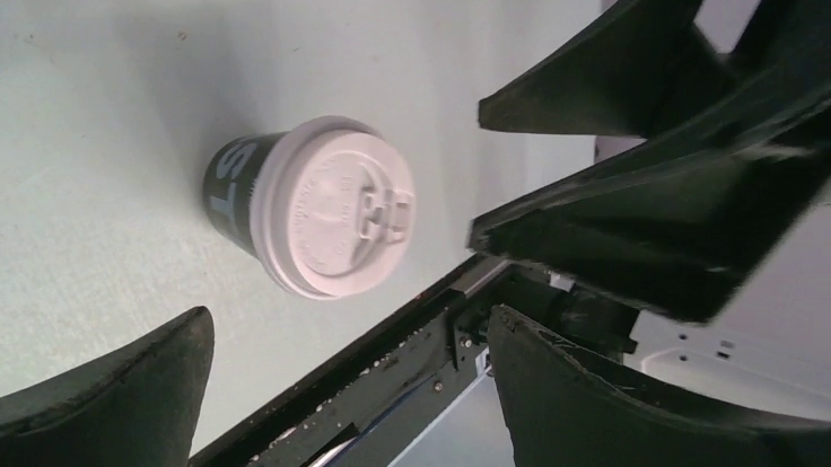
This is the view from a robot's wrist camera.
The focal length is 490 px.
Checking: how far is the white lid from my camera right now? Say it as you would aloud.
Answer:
twenty-three centimetres
